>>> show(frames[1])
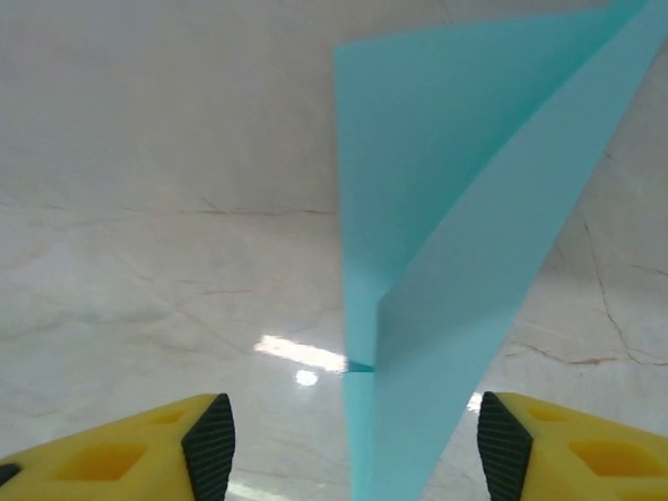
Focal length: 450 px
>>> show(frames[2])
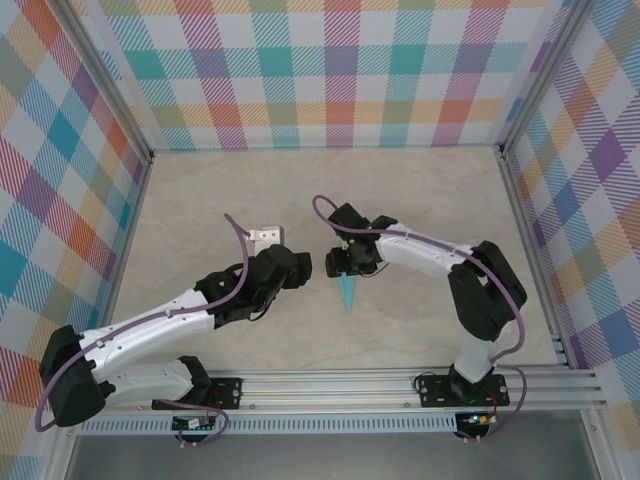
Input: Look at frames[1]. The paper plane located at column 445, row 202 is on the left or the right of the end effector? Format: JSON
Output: {"result": "right"}
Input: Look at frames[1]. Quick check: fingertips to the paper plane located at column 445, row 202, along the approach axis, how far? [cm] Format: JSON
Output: {"result_cm": 5.6}
